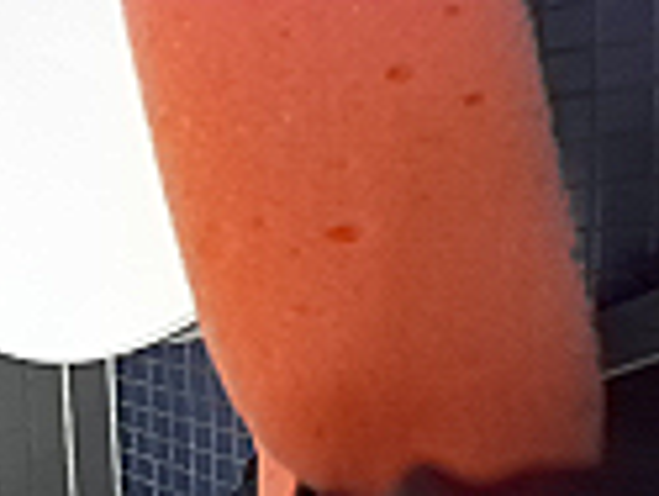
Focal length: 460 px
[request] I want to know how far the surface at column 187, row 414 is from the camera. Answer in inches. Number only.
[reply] 34.0
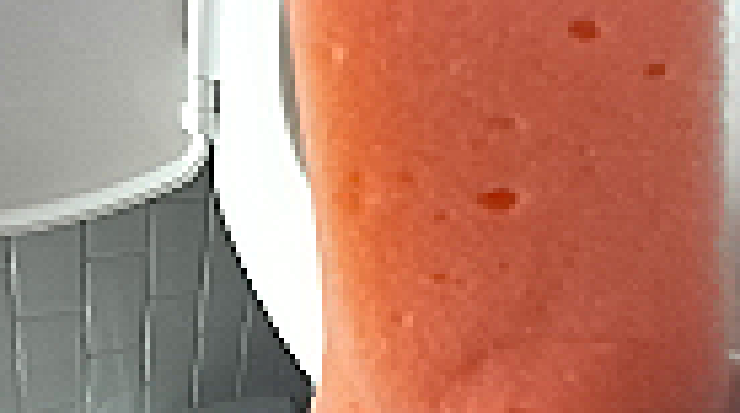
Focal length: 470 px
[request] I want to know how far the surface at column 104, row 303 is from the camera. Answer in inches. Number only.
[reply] 27.1
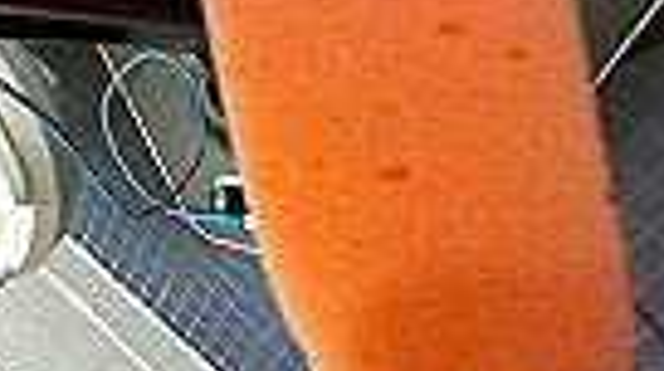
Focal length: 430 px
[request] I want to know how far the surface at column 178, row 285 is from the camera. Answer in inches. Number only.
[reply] 40.3
